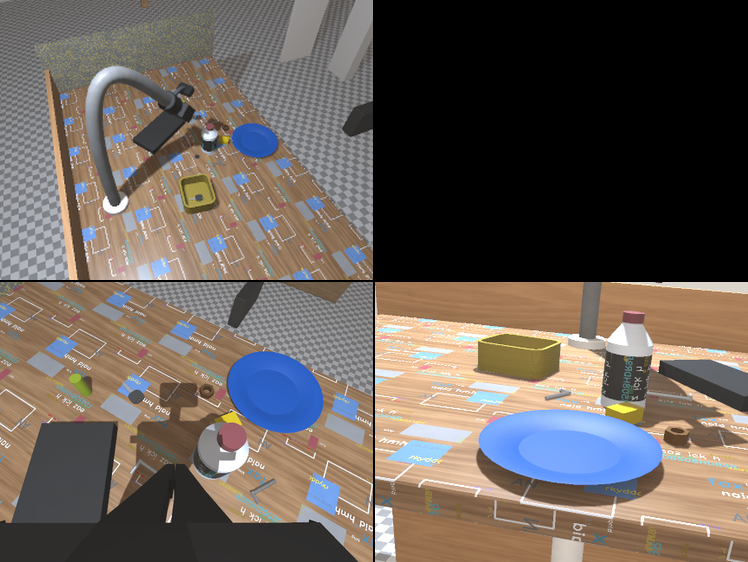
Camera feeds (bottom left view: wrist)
From the camera's viewpoint, the closer of the block located at (228, 418) and the box located at (68, 475) is the box.
Along the camera's viewing axis, the point at (127, 357) is 394 mm out.
The real-world distance between the hex key located at (144, 465) and the nut located at (208, 388) is approximately 192 mm.
